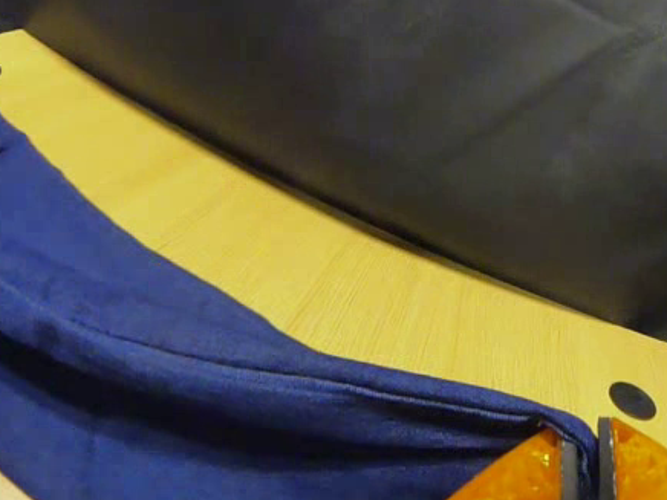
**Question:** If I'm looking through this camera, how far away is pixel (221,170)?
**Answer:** 20.4 inches from the camera.

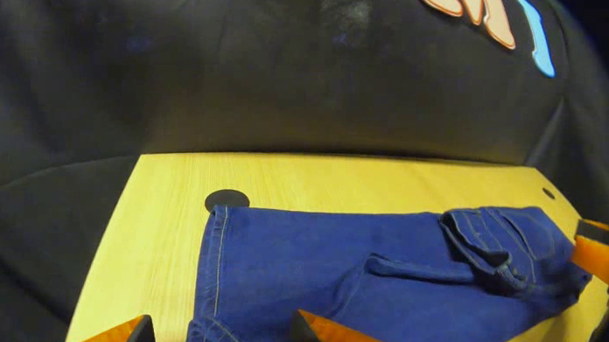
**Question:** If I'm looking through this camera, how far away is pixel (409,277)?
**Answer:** 10.1 inches from the camera.

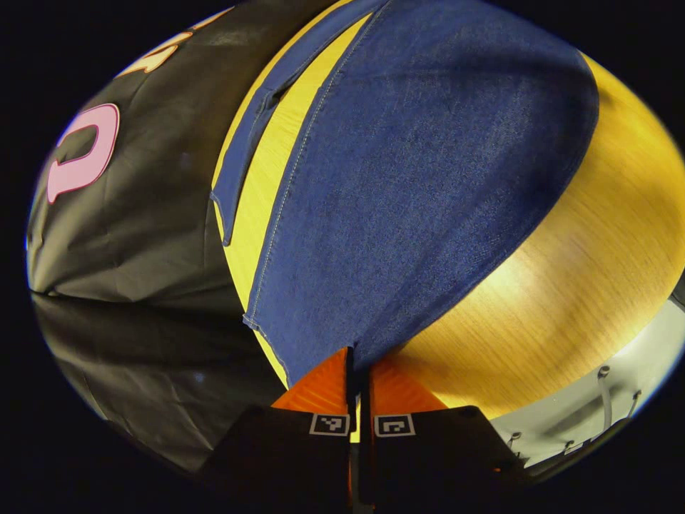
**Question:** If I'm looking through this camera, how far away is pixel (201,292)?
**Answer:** 25.8 inches from the camera.

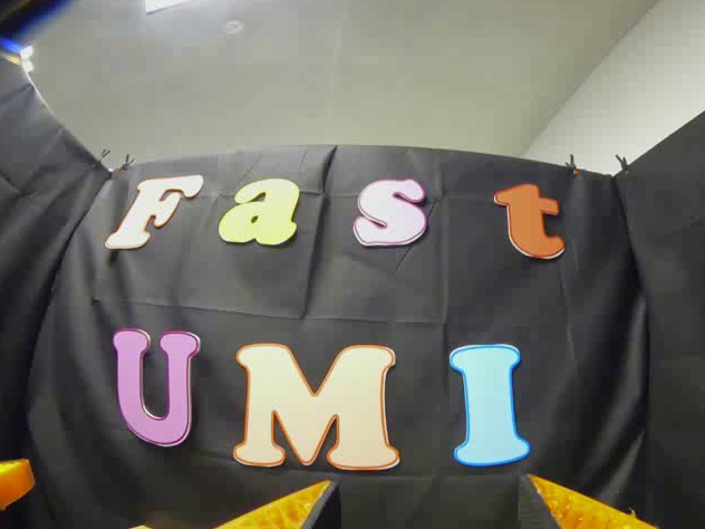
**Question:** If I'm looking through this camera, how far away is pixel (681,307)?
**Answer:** 23.3 inches from the camera.

